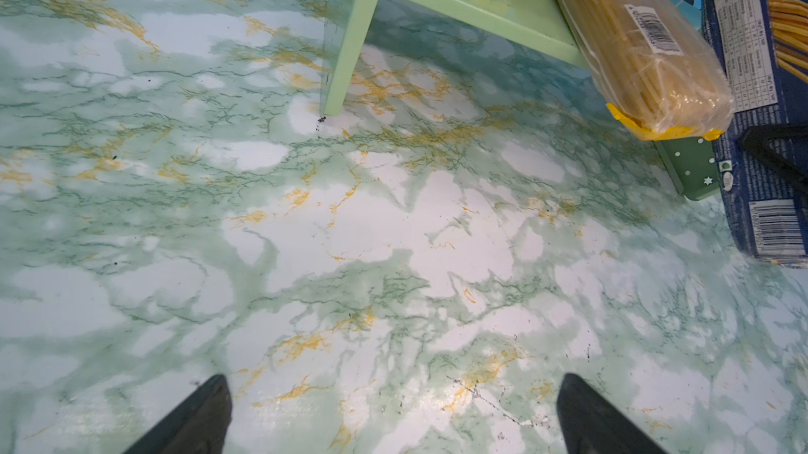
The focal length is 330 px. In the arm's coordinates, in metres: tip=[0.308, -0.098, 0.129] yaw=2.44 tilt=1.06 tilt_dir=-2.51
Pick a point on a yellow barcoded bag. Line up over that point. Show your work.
Yellow barcoded bag: pixel (652, 62)
Going straight down, the gripper lands at: (308, 406)
Error right in the picture: about 0.145 m
Error up in the picture: about 0.155 m
Picture right, in the arm's axes = (cos(yaw), sin(yaw)) = (cos(2.44), sin(2.44)) = (-0.764, 0.645)
Picture up, in the arm's axes = (-sin(yaw), cos(yaw)) = (-0.645, -0.764)
Move = error right * picture right + error up * picture up = 0.145 * (-0.764, 0.645) + 0.155 * (-0.645, -0.764) = (-0.211, -0.025) m
New position = tip + move = (0.308, -0.098) + (-0.211, -0.025) = (0.097, -0.123) m
Length of the move = sqrt((-0.211)^2 + (-0.025)^2) = 0.212 m
Lined up to begin with (within 0.02 m)? 0.212 >= 0.02, so no
